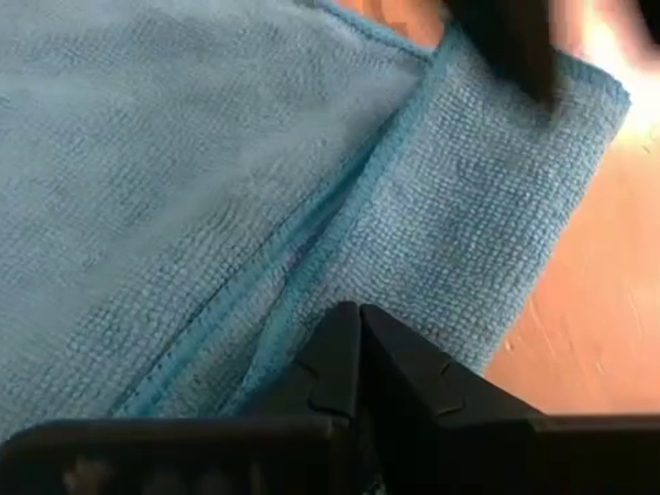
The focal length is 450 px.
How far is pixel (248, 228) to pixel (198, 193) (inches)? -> My estimate is 0.7 inches.
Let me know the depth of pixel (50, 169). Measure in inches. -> I'd say 5.0 inches.
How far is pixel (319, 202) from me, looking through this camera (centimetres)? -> I'd say 12.2 centimetres.
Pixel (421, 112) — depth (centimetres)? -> About 12.6 centimetres.
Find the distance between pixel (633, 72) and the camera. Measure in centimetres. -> It's about 16.2 centimetres away.
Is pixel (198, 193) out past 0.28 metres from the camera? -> No.
